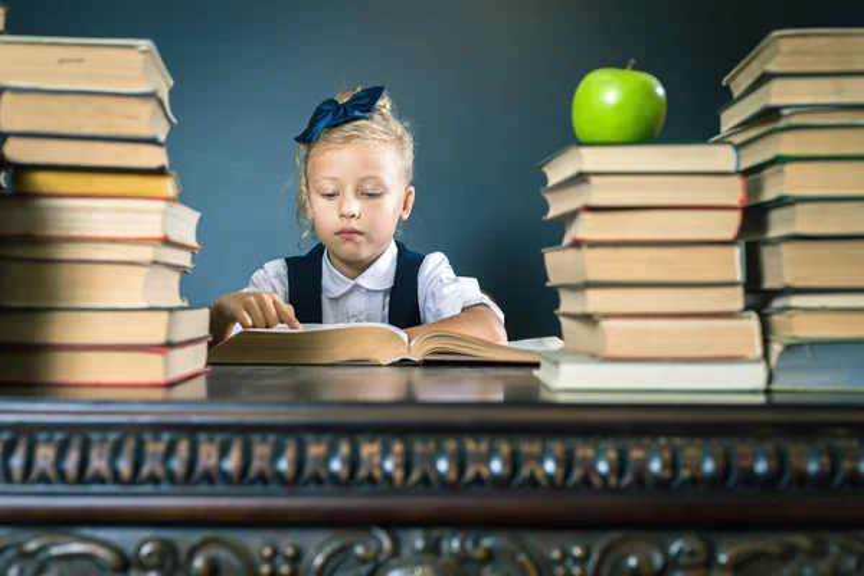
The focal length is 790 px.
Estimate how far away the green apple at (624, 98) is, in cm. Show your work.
Endpoints: (571, 105), (667, 104)
Real size ≈ 8.5 cm
Size in pixels = √((667 − 571)² + (105 − 104)²) = 96 px
Distance from the camera = focal length × real size / size in pixels = 790 × 8.5 / 96 = 69.9 cm
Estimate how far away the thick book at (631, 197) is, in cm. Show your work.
Endpoints: (544, 199), (745, 184)
Real size ≈ 16.2 cm
Size in pixels = √((745 − 544)² + (199 − 184)²) = 202 px
Distance from the camera = focal length × real size / size in pixels = 790 × 16.2 / 202 = 63.4 cm
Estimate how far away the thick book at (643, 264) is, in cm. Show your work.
Endpoints: (545, 266), (742, 263)
Real size ≈ 15.9 cm
Size in pixels = √((742 − 545)² + (266 − 263)²) = 197 px
Distance from the camera = focal length × real size / size in pixels = 790 × 15.9 / 197 = 63.8 cm
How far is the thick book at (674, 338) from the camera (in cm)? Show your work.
Endpoints: (562, 335), (761, 335)
Real size ≈ 15.9 cm
Size in pixels = 761 − 562 = 199 px
Distance from the camera = focal length × real size / size in pixels = 790 × 15.9 / 199 = 63.1 cm
